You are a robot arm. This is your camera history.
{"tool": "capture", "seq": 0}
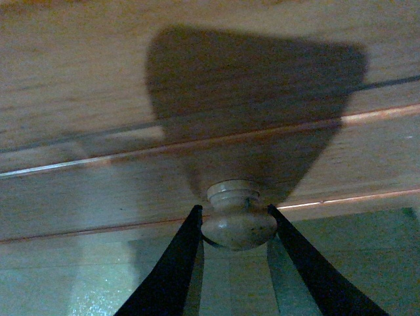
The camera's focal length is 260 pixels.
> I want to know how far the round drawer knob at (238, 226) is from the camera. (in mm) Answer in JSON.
{"result_mm": 76}
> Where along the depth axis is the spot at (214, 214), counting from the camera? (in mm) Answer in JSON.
{"result_mm": 79}
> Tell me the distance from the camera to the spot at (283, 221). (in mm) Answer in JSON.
{"result_mm": 83}
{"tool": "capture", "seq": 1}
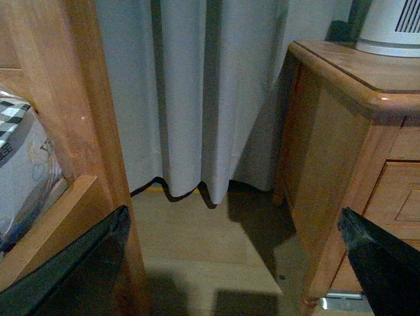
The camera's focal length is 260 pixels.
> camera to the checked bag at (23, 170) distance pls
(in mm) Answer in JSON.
{"result_mm": 257}
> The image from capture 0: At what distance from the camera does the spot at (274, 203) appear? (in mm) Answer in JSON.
{"result_mm": 108}
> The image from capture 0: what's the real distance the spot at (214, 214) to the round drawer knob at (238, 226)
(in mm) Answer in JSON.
{"result_mm": 8}
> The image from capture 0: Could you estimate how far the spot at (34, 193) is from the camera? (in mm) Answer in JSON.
{"result_mm": 83}
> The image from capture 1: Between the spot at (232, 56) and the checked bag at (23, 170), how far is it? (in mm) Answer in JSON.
{"result_mm": 507}
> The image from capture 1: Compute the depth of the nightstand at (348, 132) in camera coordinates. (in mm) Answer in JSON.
{"result_mm": 381}
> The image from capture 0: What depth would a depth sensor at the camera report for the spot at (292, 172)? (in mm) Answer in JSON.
{"result_mm": 83}
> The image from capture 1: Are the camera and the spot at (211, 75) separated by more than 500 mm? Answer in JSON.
{"result": true}
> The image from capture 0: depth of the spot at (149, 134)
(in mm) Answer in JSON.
{"result_mm": 63}
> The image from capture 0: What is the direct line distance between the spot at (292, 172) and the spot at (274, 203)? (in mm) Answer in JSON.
{"result_mm": 29}
